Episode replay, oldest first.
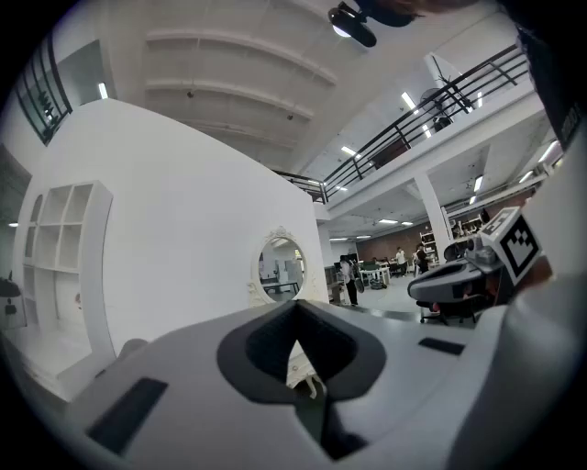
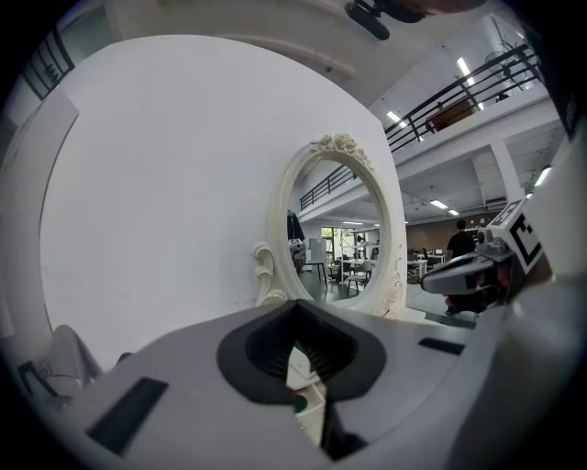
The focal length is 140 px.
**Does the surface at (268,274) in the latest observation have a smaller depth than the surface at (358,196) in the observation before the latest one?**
yes

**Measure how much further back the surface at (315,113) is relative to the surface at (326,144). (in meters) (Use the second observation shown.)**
roughly 0.07 metres

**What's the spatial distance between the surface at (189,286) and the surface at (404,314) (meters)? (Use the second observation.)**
roughly 0.86 metres

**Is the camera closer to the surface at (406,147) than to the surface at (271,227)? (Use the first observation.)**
no

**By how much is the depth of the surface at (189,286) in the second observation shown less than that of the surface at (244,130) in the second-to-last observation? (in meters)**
3.55 metres

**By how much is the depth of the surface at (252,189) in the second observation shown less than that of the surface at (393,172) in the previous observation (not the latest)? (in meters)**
1.94 metres

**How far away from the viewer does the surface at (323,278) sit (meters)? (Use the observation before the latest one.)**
roughly 1.38 metres

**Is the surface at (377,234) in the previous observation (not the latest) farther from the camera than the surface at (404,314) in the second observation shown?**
yes

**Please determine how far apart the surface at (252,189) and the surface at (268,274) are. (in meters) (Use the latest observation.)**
roughly 0.25 metres

